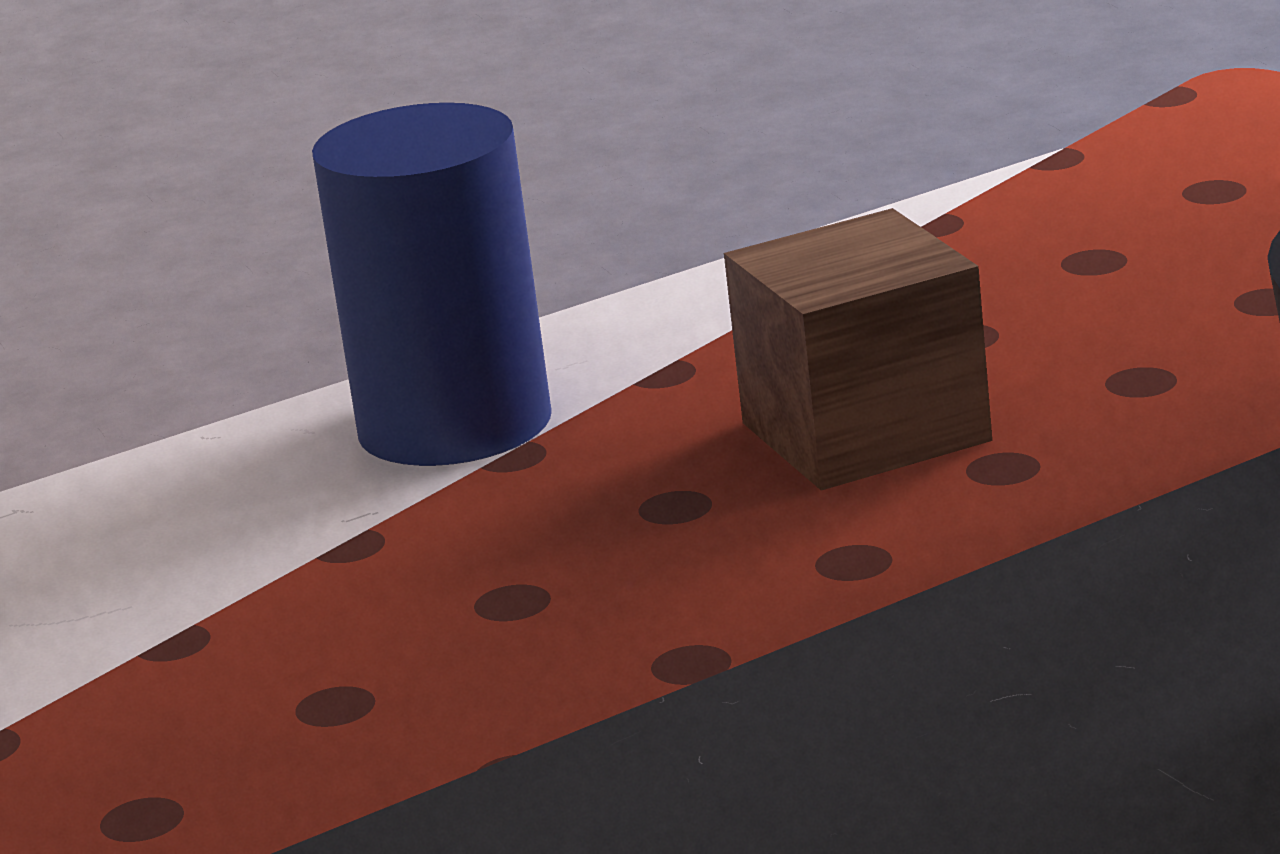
1. What's the depth to the cylinder @ (433, 282)?
A: 346.6 cm B: 214.4 cm C: 132.6 cm D: 82.0 cm
D
2. What's the depth to the block @ (859, 347)?
A: 47.4 cm B: 28.4 cm C: 79.3 cm
C
3. What's the depth to the spot at (98, 225)?
A: 86.2 cm B: 357.1 cm C: 175.4 cm
B
4. What's the depth to the spot at (1200, 498)?
A: 45.3 cm B: 27.0 cm C: 127.5 cm D: 76.0 cm
D
5. What's the depth to the spot at (1078, 552)?
A: 34.6 cm B: 74.4 cm
B
6. What's the depth to the spot at (740, 222)?
A: 174.6 cm B: 90.0 cm C: 46.4 cm D: 338.9 cm
D
7. Which object has the greater depth, the spot at (1255, 272) or the spot at (553, 301)?
A: the spot at (1255, 272) B: the spot at (553, 301)
B
